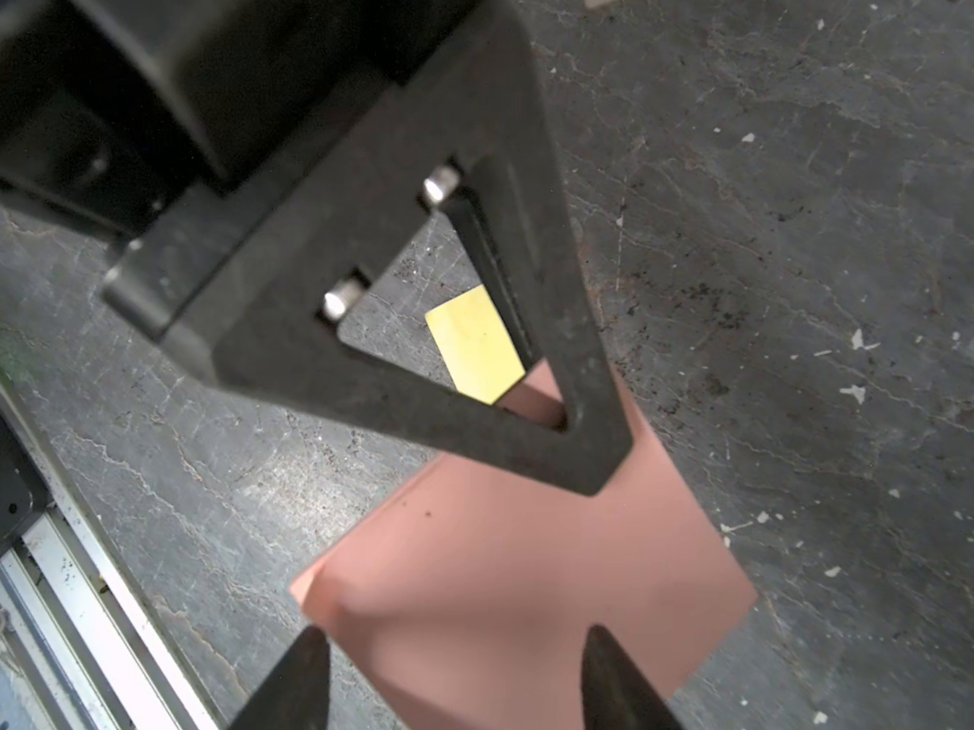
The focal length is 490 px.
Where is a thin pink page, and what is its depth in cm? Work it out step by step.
Pixel: (461, 592)
Edges: (400, 717), (679, 474)
Size in pixels = √((679 - 400)² + (717 - 474)²) = 370 px
Real size ≈ 7.4 cm
Depth = focal length × real size / size in pixels = 490 × 7.4 / 370 = 9.8 cm
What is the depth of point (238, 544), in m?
0.28
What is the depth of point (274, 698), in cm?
7.4
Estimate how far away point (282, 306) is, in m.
0.07
